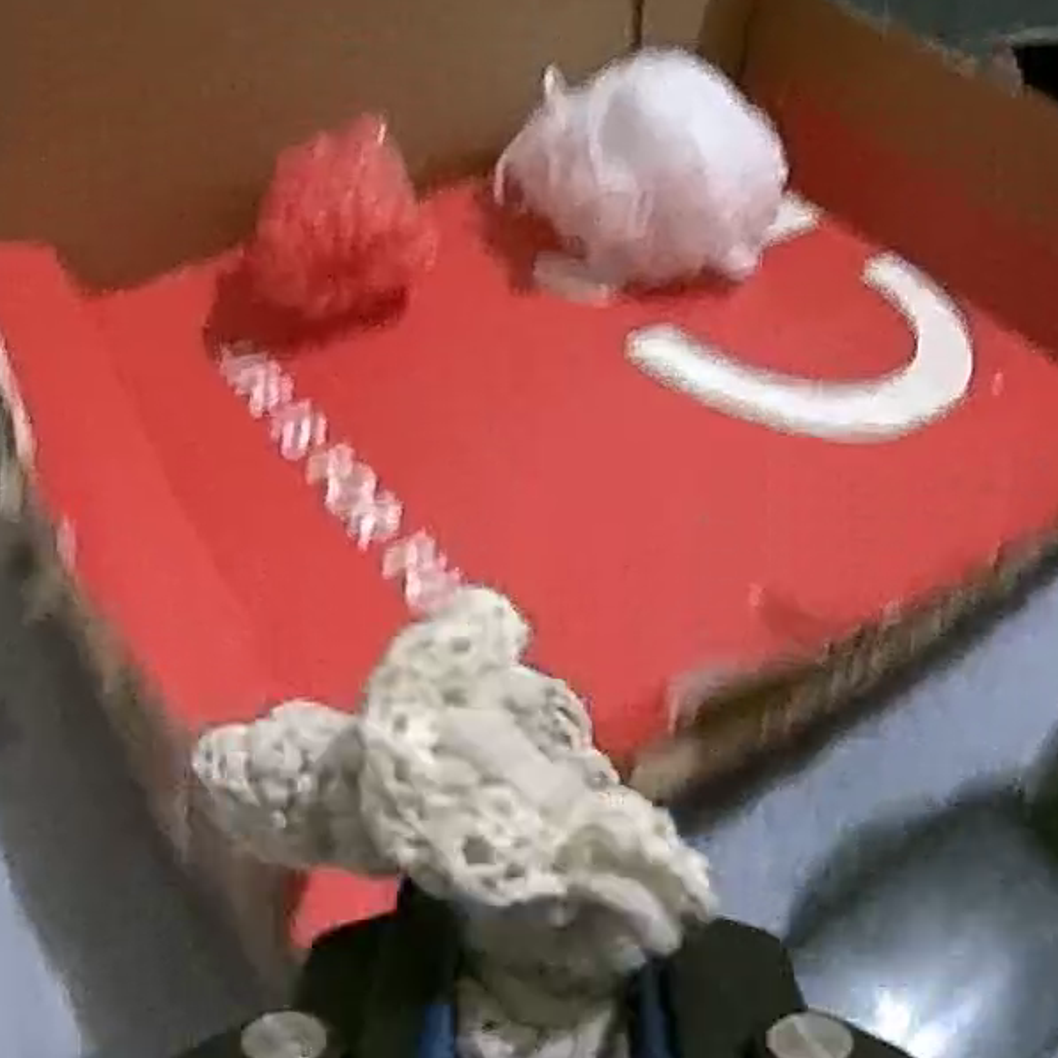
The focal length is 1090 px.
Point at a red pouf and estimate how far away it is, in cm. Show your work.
Position in the image: (337, 247)
Edge pixels: (245, 270), (415, 194)
Size in pixels = sqrt((415 - 245)^2 + (270 - 194)^2) = 186 px
Physical size: about 5.7 cm
Depth = focal length * physical size / size in pixels = 1090 * 5.7 / 186 = 33.4 cm
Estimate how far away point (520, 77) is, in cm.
39.0
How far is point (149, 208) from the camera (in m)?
0.336
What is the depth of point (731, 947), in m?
0.092
